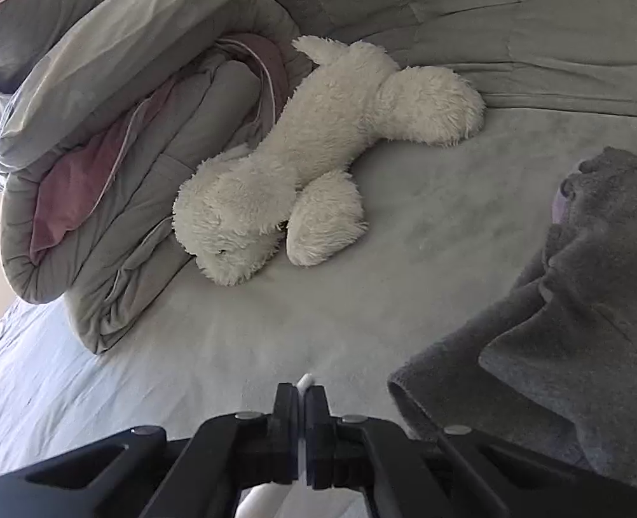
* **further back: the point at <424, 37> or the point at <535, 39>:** The point at <424, 37>
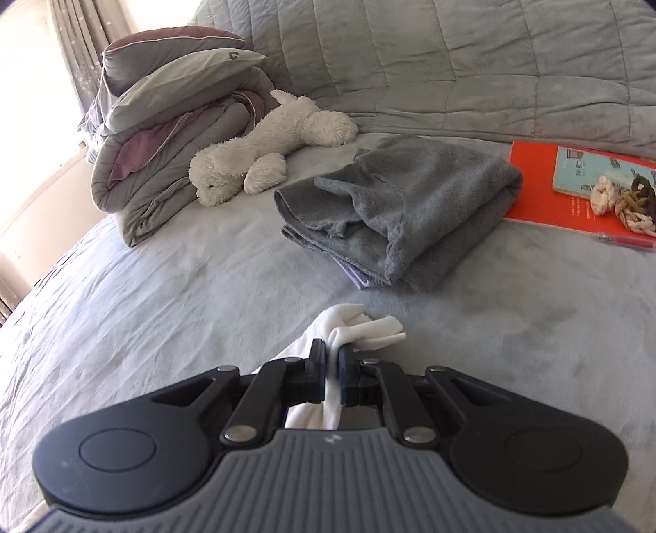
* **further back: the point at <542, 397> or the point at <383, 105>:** The point at <383, 105>
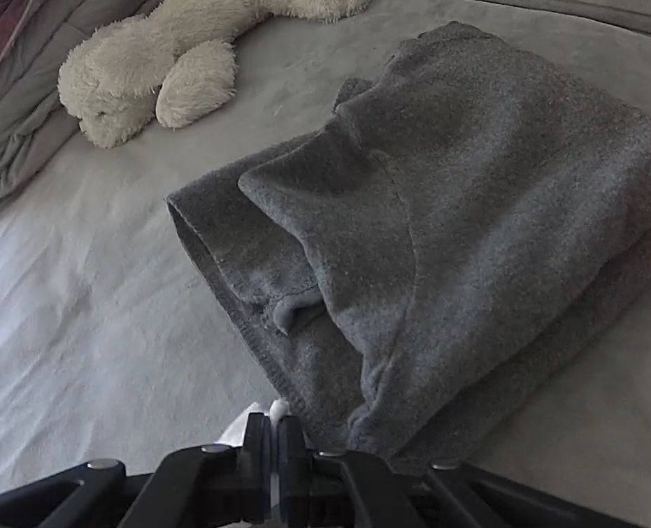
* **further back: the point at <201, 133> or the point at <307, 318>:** The point at <201, 133>
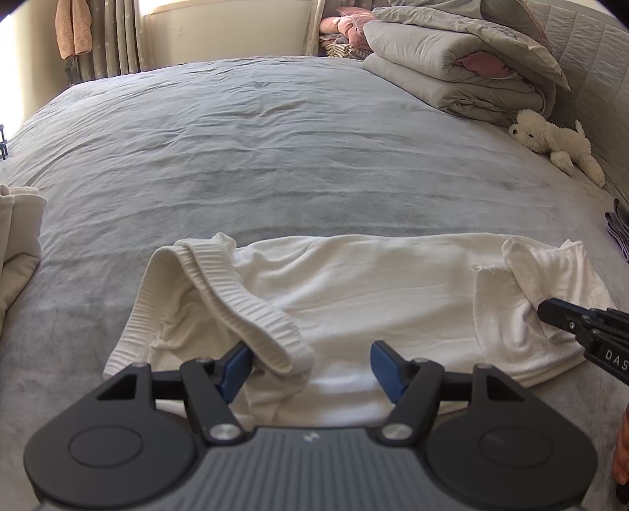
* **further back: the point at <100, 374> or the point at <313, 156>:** The point at <313, 156>
